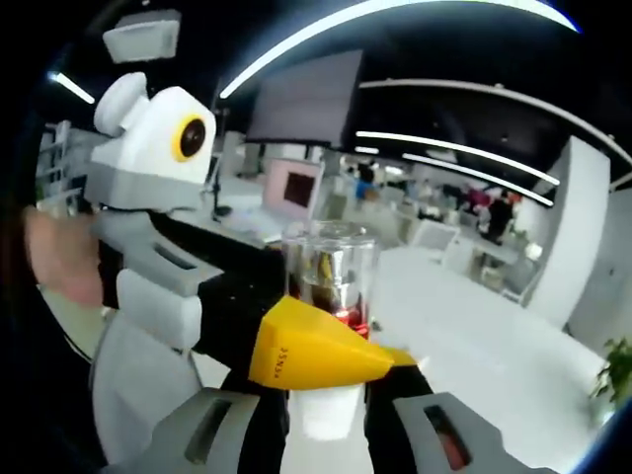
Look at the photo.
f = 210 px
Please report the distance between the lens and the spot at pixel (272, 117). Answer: Approx. 70.5 centimetres
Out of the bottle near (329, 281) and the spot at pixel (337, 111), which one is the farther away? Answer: The spot at pixel (337, 111)
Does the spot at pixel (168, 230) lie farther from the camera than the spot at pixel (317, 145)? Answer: No
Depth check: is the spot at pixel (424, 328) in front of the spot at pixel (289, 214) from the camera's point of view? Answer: Yes
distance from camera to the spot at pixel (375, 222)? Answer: Approx. 292.4 centimetres
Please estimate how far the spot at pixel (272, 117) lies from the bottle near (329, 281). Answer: Approx. 85.9 centimetres
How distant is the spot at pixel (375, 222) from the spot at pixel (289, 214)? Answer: Approx. 229.4 centimetres
